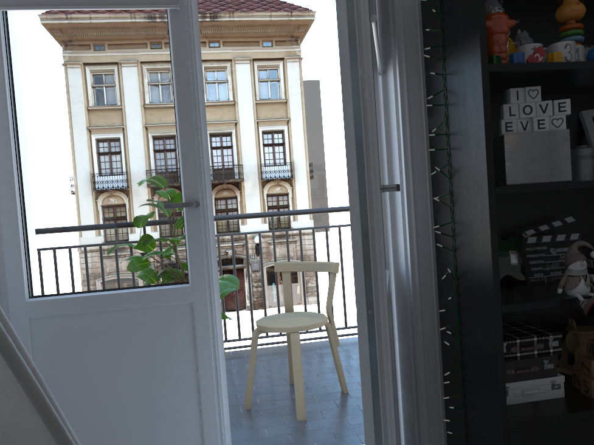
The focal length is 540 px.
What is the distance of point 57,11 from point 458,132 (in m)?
1.27

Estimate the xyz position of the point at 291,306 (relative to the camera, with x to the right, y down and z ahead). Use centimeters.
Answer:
(-3, 47, 304)

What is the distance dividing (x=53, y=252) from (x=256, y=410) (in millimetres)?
1473

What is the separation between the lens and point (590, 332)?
5.37 ft

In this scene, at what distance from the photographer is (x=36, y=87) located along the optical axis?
167 centimetres

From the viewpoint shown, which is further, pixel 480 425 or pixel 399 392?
pixel 399 392

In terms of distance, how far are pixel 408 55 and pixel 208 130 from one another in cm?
2265

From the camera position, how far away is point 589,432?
1.41 m

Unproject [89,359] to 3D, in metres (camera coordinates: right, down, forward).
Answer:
(-0.66, 0.43, 1.70)

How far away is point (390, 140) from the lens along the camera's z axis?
5.84 feet

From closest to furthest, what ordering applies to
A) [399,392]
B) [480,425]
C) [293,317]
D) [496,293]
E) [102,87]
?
[496,293] < [480,425] < [102,87] < [399,392] < [293,317]

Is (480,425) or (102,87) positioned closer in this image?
(480,425)

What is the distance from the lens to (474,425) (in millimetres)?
1516

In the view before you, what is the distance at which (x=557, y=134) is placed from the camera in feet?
4.65

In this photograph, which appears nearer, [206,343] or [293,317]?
[206,343]

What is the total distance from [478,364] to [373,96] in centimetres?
78

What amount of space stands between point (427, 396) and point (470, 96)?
942mm

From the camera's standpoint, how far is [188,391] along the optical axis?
5.76 feet

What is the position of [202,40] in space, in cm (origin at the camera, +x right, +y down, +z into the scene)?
(-412, -791, 2352)

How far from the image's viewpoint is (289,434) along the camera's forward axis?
2.43 metres

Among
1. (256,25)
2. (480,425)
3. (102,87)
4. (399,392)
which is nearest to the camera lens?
(480,425)

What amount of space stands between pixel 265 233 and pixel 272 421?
70.6 feet

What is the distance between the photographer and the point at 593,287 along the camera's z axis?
1431 millimetres
